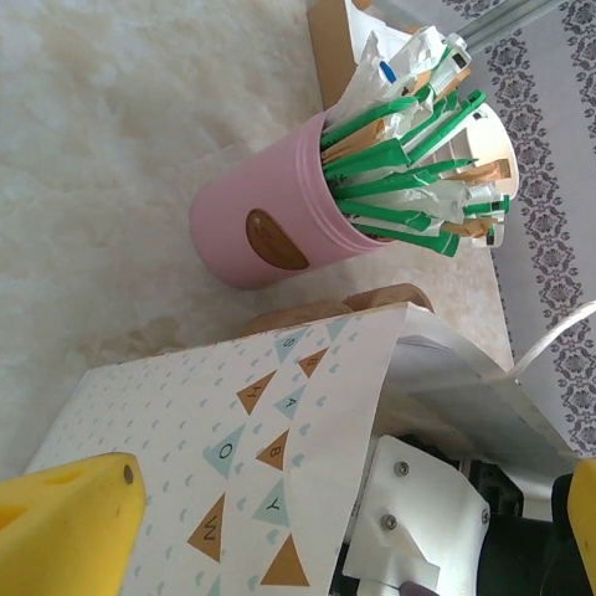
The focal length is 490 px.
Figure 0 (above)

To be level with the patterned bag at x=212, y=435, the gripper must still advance 6.7 cm.
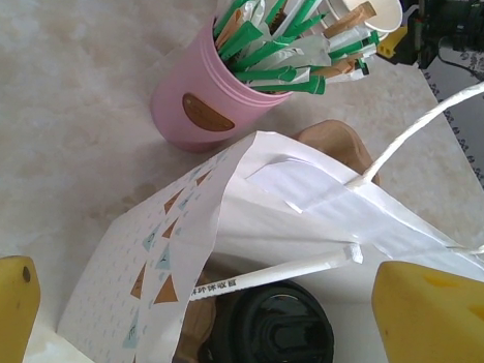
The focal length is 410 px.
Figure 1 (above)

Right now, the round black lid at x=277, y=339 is 23.8 cm from the gripper tips.
